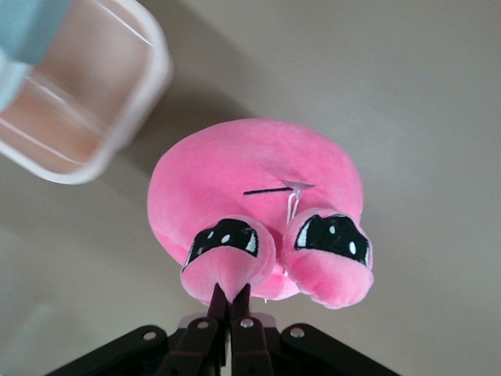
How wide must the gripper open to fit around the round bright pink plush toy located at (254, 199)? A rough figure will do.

0.17 m

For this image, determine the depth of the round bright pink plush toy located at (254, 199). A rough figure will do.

0.21 m

